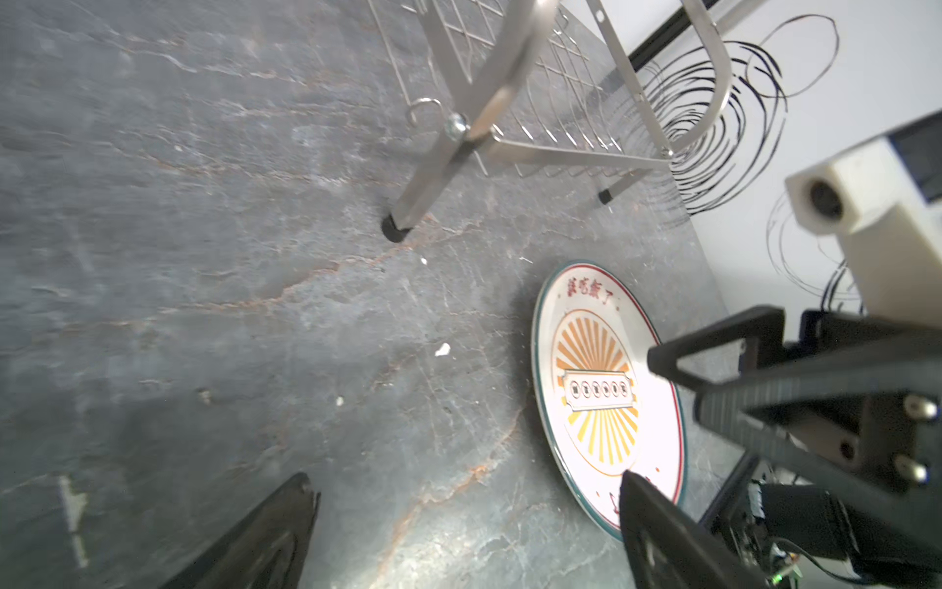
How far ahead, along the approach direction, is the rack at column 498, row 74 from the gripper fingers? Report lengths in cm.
7.9

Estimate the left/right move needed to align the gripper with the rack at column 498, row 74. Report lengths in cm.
right: 1.3

